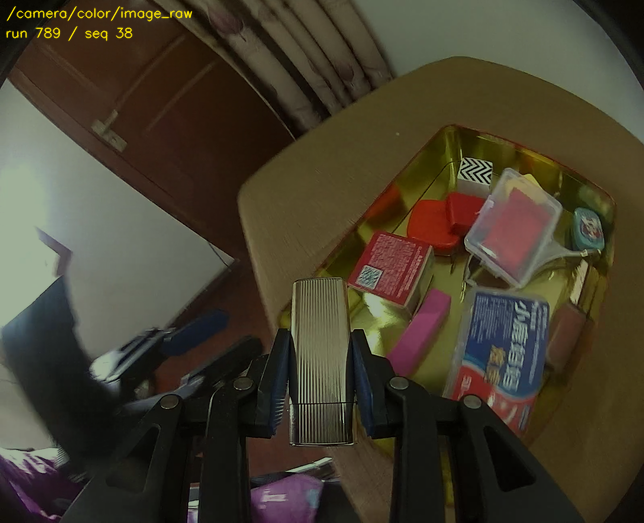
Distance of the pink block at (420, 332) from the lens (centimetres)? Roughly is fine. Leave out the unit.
14

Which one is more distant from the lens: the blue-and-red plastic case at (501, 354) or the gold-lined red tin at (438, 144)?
gold-lined red tin

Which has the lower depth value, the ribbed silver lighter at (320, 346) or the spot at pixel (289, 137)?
ribbed silver lighter at (320, 346)

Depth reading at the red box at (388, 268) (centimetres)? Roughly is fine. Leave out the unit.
16

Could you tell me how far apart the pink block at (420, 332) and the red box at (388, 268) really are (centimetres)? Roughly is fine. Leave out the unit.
5

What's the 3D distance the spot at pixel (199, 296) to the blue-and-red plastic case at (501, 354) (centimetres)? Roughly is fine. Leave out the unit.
145

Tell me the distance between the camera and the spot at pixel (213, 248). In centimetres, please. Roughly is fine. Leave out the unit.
117

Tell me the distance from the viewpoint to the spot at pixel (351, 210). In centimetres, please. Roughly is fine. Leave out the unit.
27

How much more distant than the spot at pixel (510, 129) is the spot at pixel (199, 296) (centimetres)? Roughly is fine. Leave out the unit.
110

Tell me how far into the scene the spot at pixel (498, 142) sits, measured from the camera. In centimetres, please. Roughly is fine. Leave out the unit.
15

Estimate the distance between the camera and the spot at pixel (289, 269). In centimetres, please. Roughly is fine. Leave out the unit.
28

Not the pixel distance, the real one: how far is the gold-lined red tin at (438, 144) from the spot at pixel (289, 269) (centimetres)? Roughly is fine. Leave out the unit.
20

